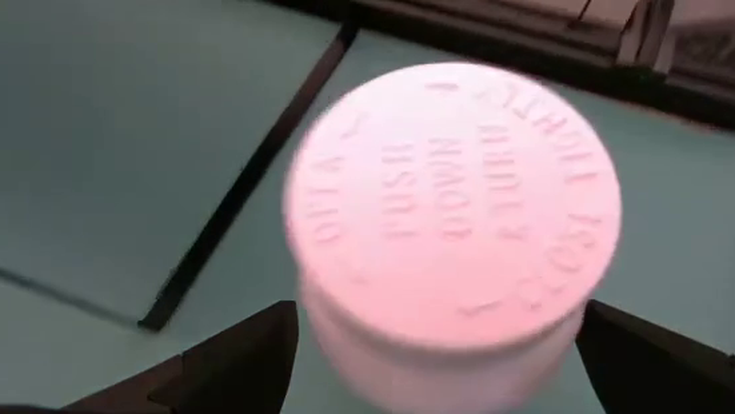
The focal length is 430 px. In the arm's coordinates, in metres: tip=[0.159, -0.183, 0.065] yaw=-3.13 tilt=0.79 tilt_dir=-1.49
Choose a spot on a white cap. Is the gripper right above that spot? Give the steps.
White cap: at (452, 241)
Where the gripper would land: (435, 314)
Gap right in the picture ≈ 0.002 m
Gap up in the picture ≈ 0.000 m
Picture right, in the arm's axes = (cos(yaw), sin(yaw)) = (cos(-3.13), sin(-3.13)) = (-1.000, -0.012)
Picture up, in the arm's axes = (-sin(yaw), cos(yaw)) = (0.012, -1.000)
Move = gap right × picture right + gap up × picture up = 0.002 × (-1.000, -0.012) + 0.000 × (0.012, -1.000) = (-0.002, 0.000) m
New position = tip + move = (0.159, -0.183) + (-0.002, 0.000) = (0.157, -0.183) m
Length of the move = √((-0.002)² + 0.000²) = 0.002 m
Lined up (within 0.02 m)? 0.002 < 0.02, so yes
